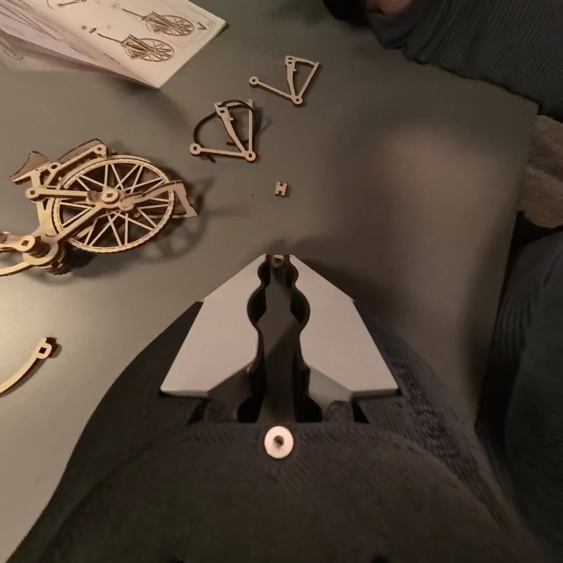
**Question:** What's the camera's distance to the curved wooden strip at (27, 365)?
**Answer:** About 0.125 m.

**Question:** The grey table at (381, 213) is how far from the camera?
**Answer:** About 0.175 m.

**Question:** Depth reading at the point at (219, 296)?
**Answer:** About 0.099 m.

**Question:** Report the depth value at the point at (488, 439).
**Answer:** About 0.143 m.

**Question:** Is the point at (456, 62) more distant from the camera than 0.4 m? True or false?
**Answer:** False.

**Question:** How far back from the lens is the point at (494, 37)?
**Answer:** About 0.189 m.

